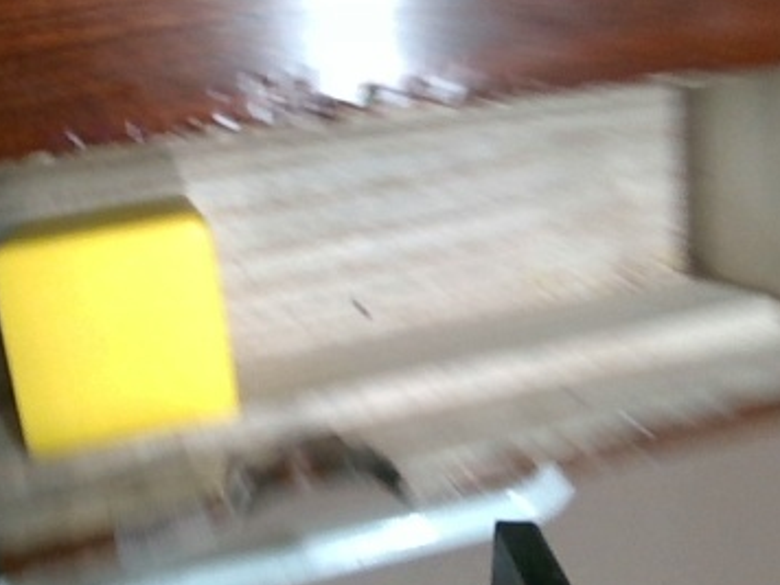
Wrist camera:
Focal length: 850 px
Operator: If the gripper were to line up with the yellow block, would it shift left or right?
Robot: left
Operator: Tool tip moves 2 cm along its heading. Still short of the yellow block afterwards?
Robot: yes
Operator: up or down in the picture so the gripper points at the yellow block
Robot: up
